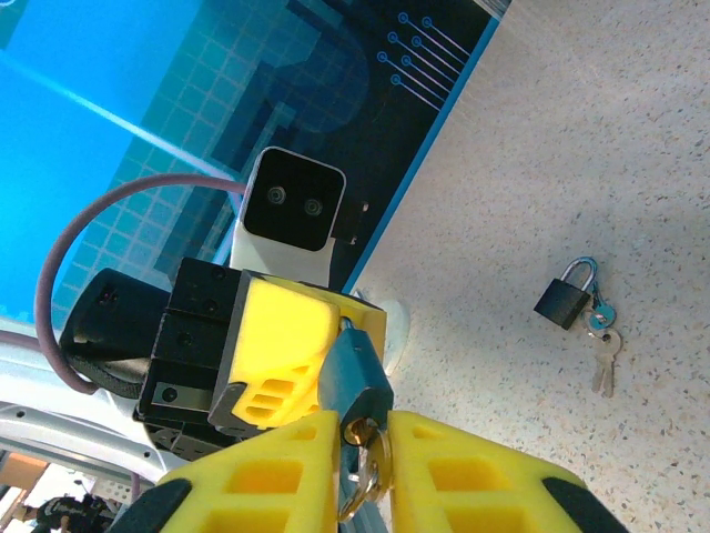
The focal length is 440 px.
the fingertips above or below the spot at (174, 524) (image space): above
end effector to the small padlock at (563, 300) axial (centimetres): 18.6
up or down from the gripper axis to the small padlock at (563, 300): down
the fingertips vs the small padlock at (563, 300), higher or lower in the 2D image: lower
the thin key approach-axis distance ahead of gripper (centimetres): 14.4
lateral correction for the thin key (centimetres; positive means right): 15.0
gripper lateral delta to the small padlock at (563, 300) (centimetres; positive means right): 13.7
